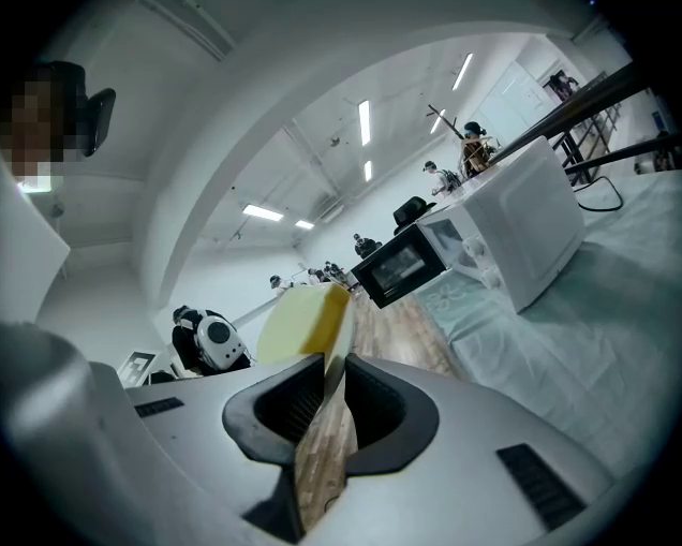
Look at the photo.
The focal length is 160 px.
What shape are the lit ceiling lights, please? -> Long, thin rectangles
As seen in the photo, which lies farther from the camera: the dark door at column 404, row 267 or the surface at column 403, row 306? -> That would be the surface at column 403, row 306.
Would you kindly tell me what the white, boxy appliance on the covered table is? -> It appears to be a microwave oven.
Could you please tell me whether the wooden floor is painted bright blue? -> The floor is not bright blue; it is a brownish wood colour.
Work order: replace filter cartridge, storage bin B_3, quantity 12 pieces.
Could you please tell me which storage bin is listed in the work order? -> The storage bin listed is B_3.
